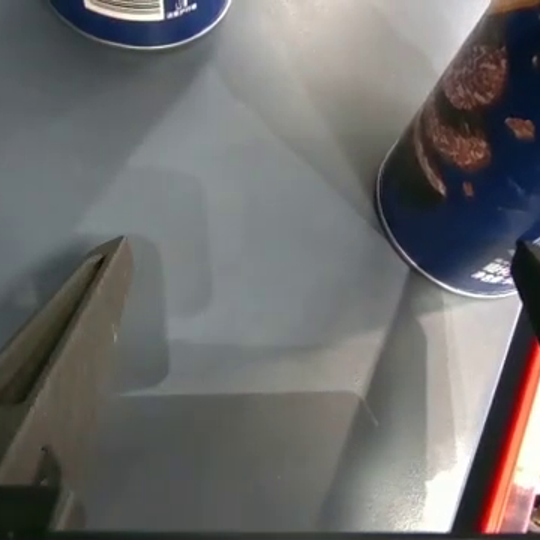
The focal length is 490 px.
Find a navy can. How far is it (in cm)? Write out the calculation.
Pixel: (150, 24)
Edge pixels: (71, 24), (215, 24)
Span in the image = 215 − 71 = 144 px
Real span ≈ 4.7 cm
Distance from the camera = focal length × real span ÷ span in the image = 490 × 4.7 ÷ 144 = 16.0 cm
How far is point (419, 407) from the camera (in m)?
0.136
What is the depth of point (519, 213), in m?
0.115
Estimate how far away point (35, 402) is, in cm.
7.7
